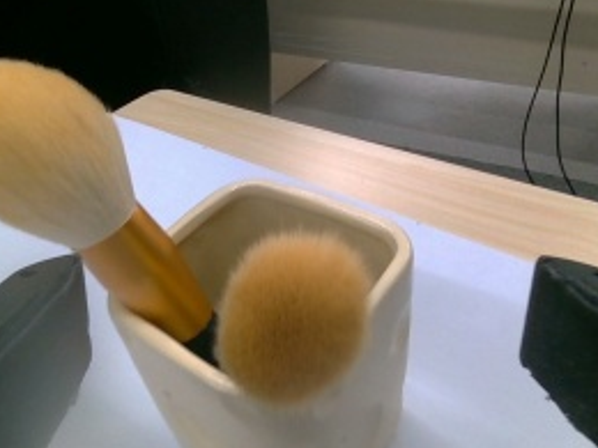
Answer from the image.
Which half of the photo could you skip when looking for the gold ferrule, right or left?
right
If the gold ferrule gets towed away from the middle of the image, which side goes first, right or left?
left
